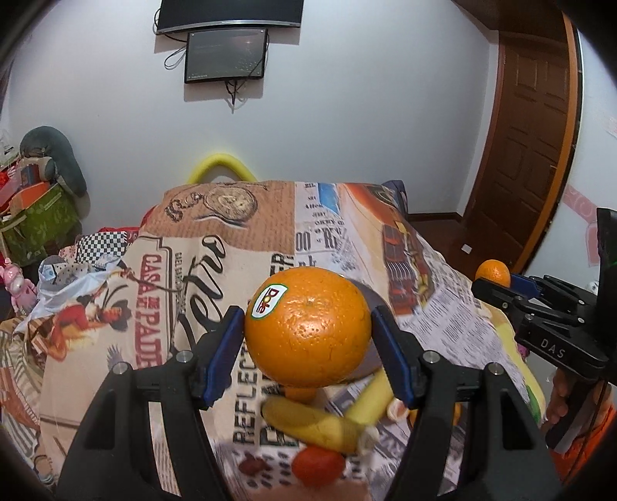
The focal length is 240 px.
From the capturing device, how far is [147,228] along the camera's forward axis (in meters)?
0.405

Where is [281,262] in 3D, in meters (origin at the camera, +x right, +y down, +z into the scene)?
(-0.049, 0.025, 0.424)

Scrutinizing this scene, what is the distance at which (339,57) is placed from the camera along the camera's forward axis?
3.258 ft

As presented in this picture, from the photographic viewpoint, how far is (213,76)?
830 mm

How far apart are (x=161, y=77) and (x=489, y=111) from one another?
241.0 cm

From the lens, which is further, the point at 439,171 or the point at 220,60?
the point at 439,171

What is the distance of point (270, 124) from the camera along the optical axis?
1138 millimetres

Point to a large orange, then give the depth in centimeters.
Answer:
(308, 327), 9.9 centimeters

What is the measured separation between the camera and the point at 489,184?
1587mm

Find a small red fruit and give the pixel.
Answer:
[318, 467]

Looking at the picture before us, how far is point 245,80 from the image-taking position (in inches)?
37.37

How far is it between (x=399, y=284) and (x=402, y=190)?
1214 millimetres

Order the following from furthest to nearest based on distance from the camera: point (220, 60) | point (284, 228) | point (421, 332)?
1. point (220, 60)
2. point (284, 228)
3. point (421, 332)

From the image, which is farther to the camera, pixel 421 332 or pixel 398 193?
pixel 398 193

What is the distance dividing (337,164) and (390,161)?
410 mm

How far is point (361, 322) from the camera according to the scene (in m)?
0.104

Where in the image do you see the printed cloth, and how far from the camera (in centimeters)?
(173, 308), 30.2 centimeters

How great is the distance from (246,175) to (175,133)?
474 millimetres

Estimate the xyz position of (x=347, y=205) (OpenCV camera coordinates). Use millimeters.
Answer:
(93, -104, 571)

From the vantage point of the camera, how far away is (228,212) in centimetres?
49.0

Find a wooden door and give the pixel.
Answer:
(533, 134)

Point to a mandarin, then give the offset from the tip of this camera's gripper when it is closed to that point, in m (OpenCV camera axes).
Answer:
(493, 272), offset (0.157, -0.015, 0.025)
